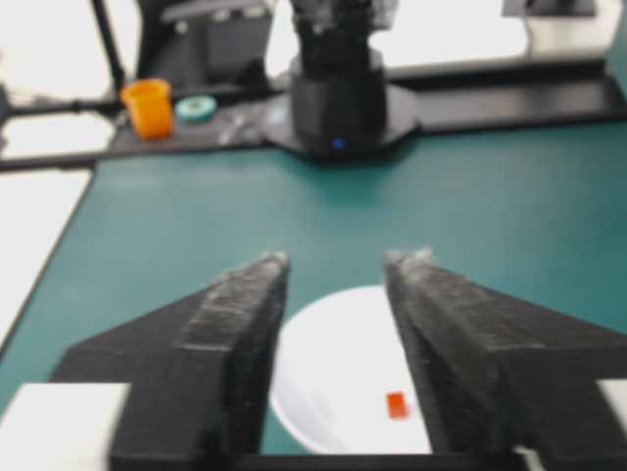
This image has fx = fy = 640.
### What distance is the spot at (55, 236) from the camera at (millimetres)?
680

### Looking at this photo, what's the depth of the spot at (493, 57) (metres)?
0.909

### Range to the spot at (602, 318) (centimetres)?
52.8

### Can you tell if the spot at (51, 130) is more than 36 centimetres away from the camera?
yes

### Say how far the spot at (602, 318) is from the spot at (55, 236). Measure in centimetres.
54.1

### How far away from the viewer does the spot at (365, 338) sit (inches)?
19.2

